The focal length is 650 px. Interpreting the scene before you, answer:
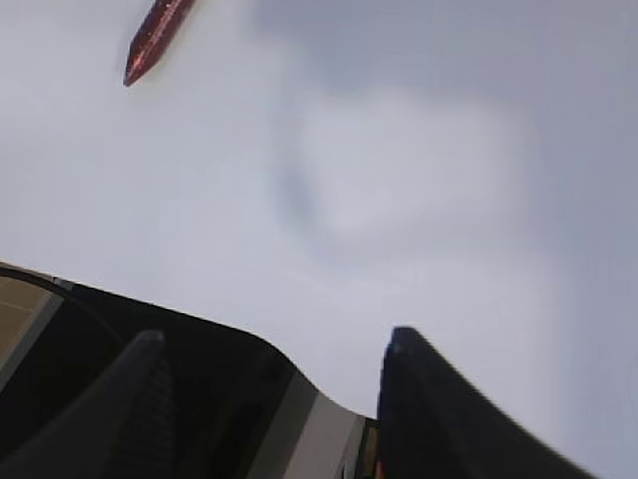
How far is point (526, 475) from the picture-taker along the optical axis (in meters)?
0.076

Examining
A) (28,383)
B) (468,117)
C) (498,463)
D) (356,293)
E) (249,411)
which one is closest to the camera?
(498,463)

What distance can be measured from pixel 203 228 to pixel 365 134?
0.089m

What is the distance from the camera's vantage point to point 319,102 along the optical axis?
290 mm

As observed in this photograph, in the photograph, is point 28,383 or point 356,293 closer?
point 356,293

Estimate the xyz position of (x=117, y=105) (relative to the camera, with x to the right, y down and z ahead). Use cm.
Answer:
(-9.6, -6.4, 30.5)

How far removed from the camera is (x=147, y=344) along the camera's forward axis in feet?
0.362

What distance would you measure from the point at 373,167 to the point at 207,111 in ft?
0.265

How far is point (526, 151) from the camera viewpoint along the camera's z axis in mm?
282

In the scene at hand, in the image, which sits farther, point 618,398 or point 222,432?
point 222,432

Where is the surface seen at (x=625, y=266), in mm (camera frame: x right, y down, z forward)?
(128, 11, 286)

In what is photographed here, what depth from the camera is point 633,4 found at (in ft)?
0.863

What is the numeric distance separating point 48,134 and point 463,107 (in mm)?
196

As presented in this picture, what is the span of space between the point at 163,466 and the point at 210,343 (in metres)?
0.529

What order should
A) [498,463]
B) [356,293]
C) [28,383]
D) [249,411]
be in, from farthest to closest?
[249,411]
[28,383]
[356,293]
[498,463]

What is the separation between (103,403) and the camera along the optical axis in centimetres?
9.0

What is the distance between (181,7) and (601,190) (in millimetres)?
194

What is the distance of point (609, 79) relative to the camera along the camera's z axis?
27.0 centimetres

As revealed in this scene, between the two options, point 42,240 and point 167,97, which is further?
point 42,240

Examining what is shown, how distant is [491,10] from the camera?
0.271 metres

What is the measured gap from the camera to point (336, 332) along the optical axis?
1.028 ft

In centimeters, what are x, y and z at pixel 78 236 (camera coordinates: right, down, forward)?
(-12.1, -0.2, 32.4)

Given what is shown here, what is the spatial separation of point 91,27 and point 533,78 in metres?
0.198
